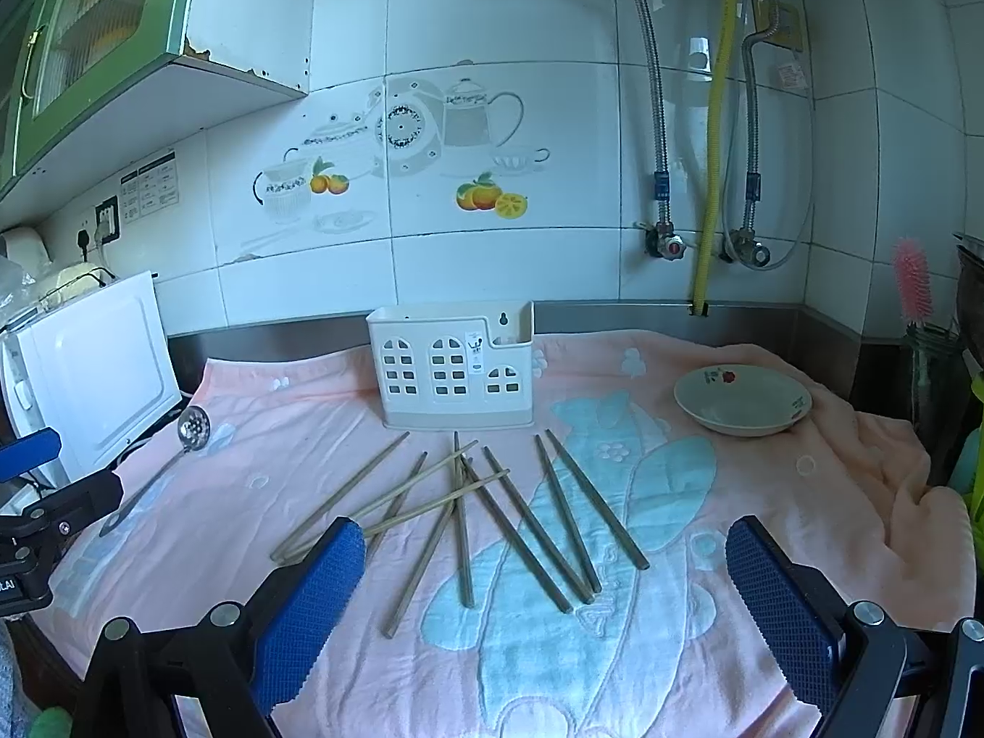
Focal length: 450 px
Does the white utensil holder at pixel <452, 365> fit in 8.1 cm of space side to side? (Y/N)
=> N
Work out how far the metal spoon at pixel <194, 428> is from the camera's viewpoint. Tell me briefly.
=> About 49 cm.
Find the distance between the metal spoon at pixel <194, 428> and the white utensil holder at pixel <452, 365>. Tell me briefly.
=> Somewhere around 39 cm.
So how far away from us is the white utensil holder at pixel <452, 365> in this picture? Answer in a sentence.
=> The depth is 50 cm.
